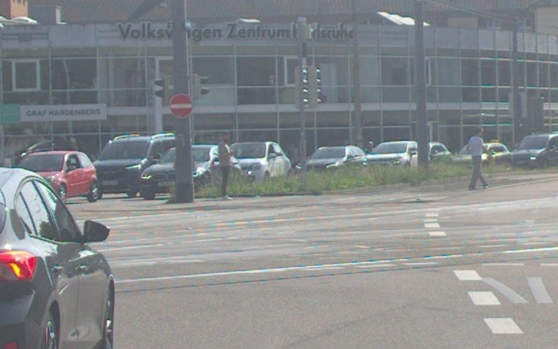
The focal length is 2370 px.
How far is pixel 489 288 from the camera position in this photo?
24.1 meters

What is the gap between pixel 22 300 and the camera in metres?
12.4

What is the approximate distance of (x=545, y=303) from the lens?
22.3 meters

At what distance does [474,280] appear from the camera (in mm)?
25065

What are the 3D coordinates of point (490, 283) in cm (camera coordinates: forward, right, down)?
(2466, 221, 113)

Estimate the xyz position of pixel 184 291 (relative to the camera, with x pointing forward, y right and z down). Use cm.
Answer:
(2395, -95, 118)

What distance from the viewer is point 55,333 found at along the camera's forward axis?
12796 millimetres

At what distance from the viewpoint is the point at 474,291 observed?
23828mm

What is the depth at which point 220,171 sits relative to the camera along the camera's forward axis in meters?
65.7

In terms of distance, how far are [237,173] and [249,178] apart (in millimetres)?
965

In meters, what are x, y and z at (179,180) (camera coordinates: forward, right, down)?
(65.35, -2.75, 0.18)

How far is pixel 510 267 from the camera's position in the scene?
2708 cm

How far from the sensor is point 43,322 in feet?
40.4
